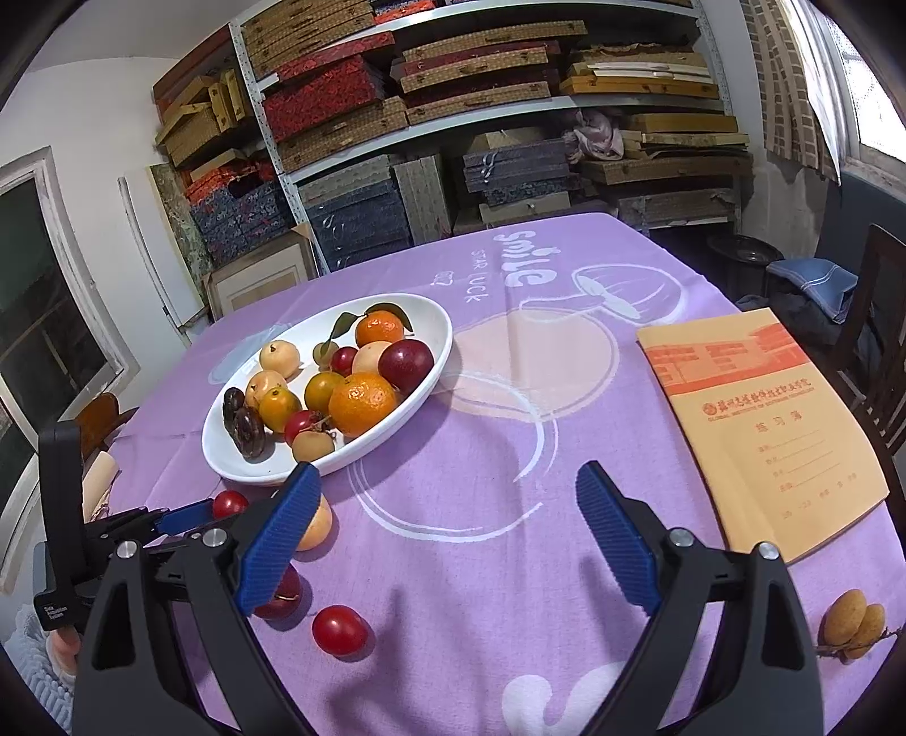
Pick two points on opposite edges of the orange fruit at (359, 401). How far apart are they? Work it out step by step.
Real size ≈ 4.7 cm
Edges: (333, 422), (387, 381)
Apparent size = √((387 − 333)² + (422 − 381)²) = 68 px
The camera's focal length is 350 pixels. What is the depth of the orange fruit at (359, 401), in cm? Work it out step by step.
Distance from the camera = focal length × real size / apparent size = 350 × 4.7 / 68 = 24.2 cm
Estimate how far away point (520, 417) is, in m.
0.234
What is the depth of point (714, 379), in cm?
19.4
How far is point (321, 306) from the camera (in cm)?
54.1
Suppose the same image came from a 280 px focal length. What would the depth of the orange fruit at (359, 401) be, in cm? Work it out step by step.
Distance from the camera = focal length × real size / apparent size = 280 × 4.7 / 68 = 19.4 cm
